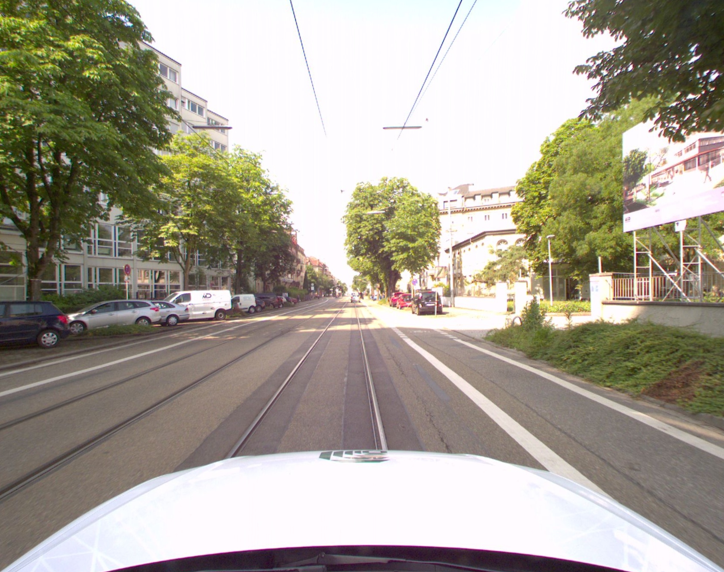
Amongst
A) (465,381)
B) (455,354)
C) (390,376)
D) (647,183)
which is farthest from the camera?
(647,183)

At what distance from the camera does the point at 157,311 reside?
20.1 meters

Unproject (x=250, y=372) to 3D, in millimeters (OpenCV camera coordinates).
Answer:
(-2194, 1674, 8004)

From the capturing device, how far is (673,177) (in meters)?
13.0

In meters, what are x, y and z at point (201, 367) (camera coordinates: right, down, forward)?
(-3.44, 1.72, 8.71)

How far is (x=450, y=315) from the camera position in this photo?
25.9 meters

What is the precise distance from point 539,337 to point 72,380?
10.5 m

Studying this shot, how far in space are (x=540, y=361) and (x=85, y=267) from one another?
34962mm

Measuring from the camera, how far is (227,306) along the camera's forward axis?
27.1 m

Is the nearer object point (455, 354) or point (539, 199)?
point (455, 354)

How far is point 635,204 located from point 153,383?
15.7 m

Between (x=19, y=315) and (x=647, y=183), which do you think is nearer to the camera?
(x=19, y=315)

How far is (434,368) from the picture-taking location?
27.4 ft

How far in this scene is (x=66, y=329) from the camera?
13417mm

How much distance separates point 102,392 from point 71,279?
1214 inches

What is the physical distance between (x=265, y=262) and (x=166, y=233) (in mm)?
24972

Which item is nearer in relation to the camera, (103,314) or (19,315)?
(19,315)

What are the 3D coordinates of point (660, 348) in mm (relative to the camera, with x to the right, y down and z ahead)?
(4879, 1014, 7006)

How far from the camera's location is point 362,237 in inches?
2071

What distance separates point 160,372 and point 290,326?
10869mm

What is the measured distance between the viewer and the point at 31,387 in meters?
6.88

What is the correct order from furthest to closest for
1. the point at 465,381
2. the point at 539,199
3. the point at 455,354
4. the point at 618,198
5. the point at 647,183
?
the point at 539,199, the point at 618,198, the point at 647,183, the point at 455,354, the point at 465,381

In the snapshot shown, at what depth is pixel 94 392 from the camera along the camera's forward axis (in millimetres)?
6483
